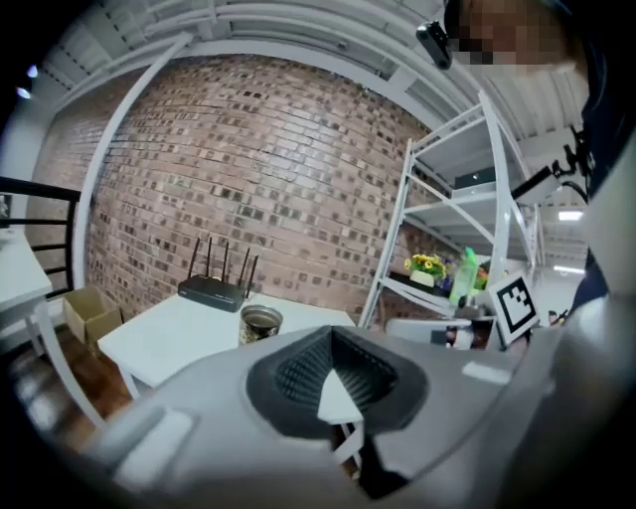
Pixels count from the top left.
Depth check: which is nearer the camera, the cup at column 259, row 323 or the surface at column 198, row 309? In this photo, of the cup at column 259, row 323 and the surface at column 198, row 309, the one closer to the camera is the cup at column 259, row 323.
In this picture, how far from the camera is the surface at column 389, row 267? No need to be exact. From the viewpoint of this photo, the surface at column 389, row 267 is 0.88 metres away.
Could you estimate how far the surface at column 295, row 158 is from the camera? No need to be exact. Along the camera's viewing axis, the surface at column 295, row 158 is 0.72 metres out.
Work out how far the surface at column 198, row 309 is from the surface at column 391, row 151. No need to be exact. The direct distance between the surface at column 198, row 309 and the surface at column 391, row 151 works out to 1.30 metres.
